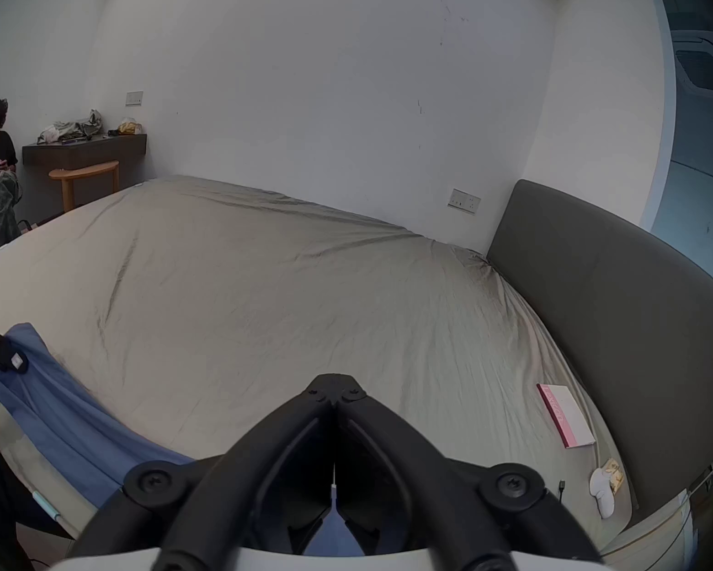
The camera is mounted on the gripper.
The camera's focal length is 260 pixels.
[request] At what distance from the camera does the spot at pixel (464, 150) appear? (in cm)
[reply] 116.7
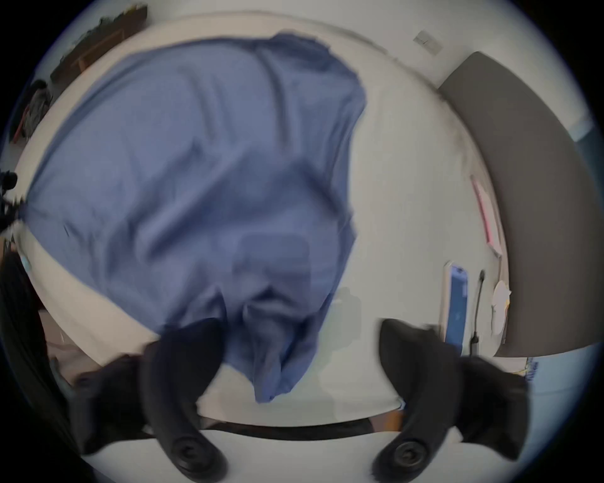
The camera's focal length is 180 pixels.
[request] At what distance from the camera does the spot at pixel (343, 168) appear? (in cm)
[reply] 18.1
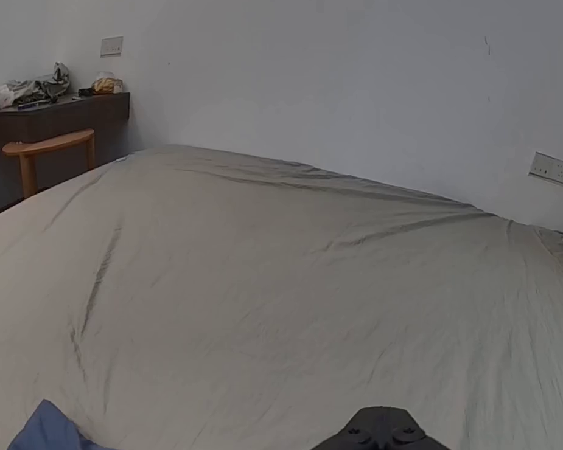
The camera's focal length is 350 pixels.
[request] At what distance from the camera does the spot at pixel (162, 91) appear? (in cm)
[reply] 161.4
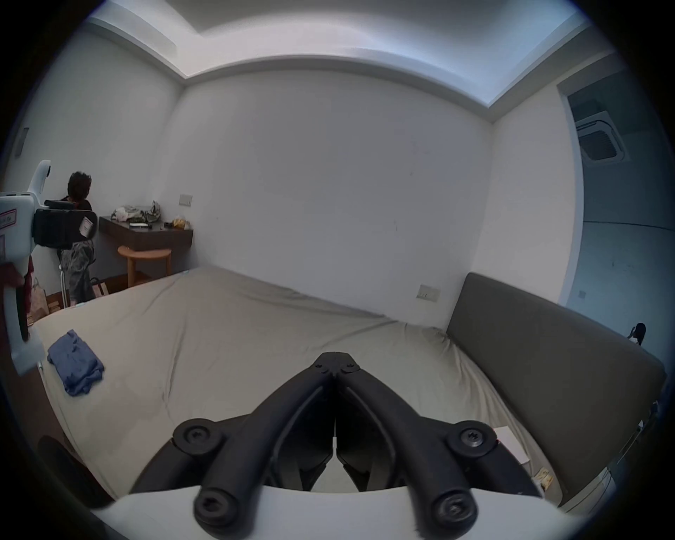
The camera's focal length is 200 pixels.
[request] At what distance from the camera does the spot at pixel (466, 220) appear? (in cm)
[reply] 126.5
